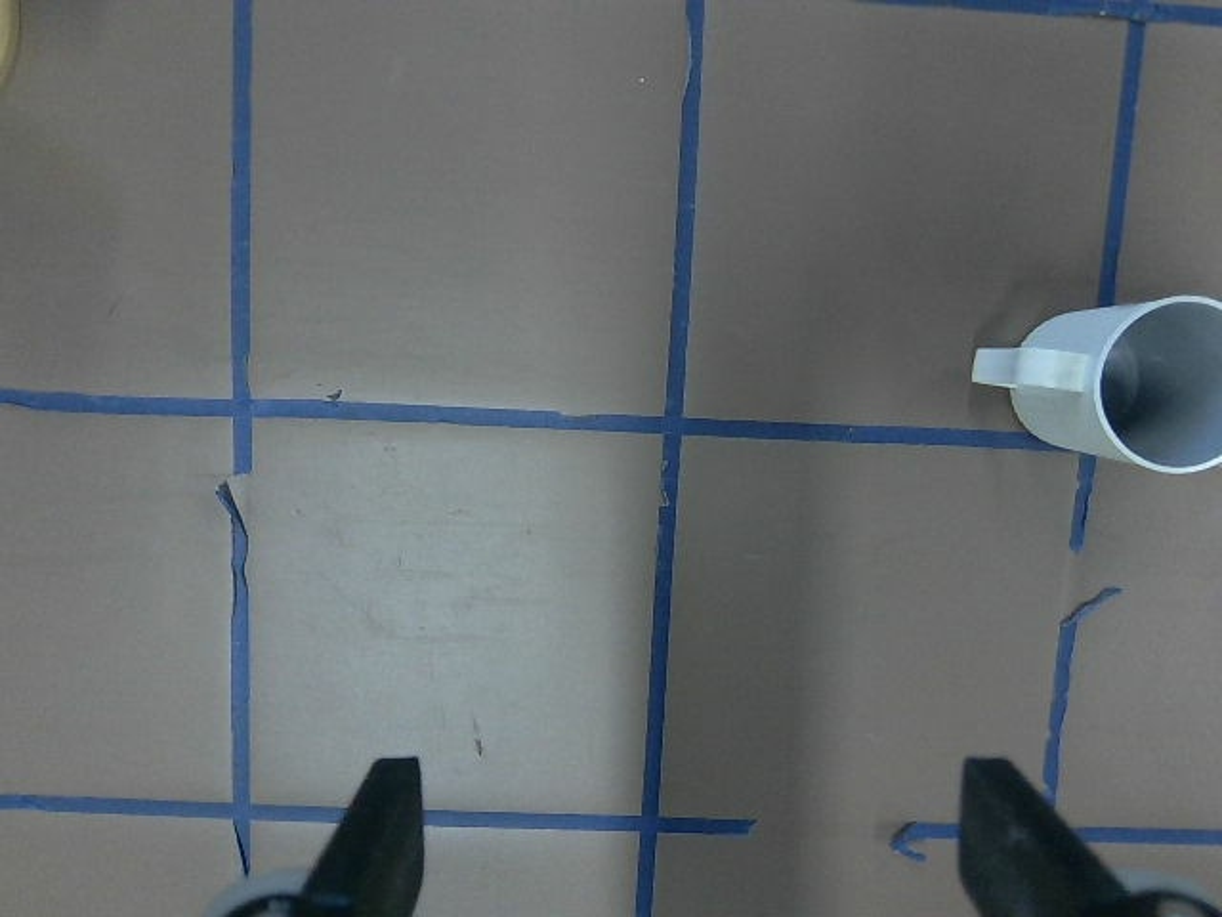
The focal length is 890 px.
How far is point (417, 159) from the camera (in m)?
0.478
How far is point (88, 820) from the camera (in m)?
0.518
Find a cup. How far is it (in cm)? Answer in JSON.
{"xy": [1117, 383], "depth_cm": 50.2}
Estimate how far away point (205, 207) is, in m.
0.478
